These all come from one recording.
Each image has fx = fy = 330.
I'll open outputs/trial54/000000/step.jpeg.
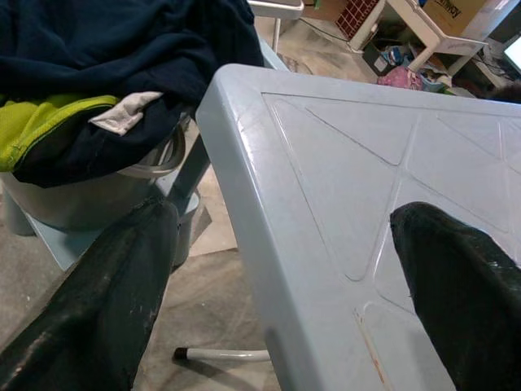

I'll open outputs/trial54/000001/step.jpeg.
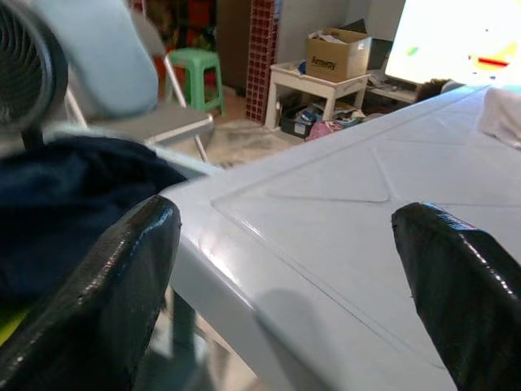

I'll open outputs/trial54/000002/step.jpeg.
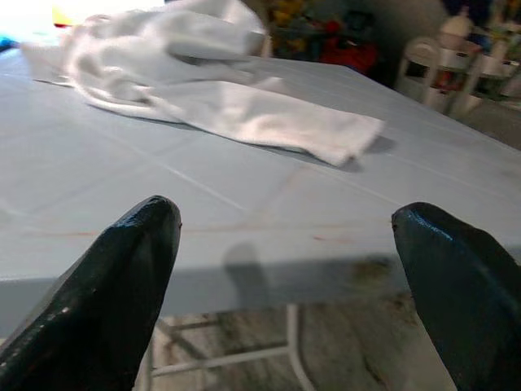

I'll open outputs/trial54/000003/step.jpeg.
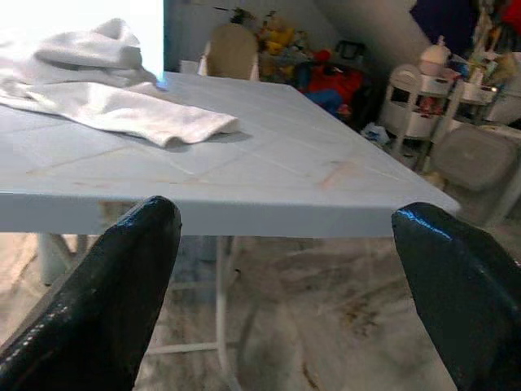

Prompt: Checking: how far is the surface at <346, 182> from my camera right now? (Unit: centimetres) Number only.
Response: 41.0

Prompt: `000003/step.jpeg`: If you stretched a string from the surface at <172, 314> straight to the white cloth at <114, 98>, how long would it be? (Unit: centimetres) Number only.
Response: 86.3

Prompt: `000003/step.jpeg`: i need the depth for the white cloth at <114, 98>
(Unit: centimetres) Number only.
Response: 46.0

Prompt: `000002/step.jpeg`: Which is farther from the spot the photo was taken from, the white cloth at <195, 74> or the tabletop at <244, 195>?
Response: white cloth

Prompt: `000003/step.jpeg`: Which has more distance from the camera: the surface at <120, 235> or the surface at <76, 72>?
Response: surface at <76, 72>

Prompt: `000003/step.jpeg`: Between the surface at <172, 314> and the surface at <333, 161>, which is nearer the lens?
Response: surface at <333, 161>

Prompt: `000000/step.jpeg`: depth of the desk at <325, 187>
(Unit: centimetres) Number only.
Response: 19.8

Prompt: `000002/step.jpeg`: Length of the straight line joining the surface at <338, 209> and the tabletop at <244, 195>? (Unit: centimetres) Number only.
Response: 7.5

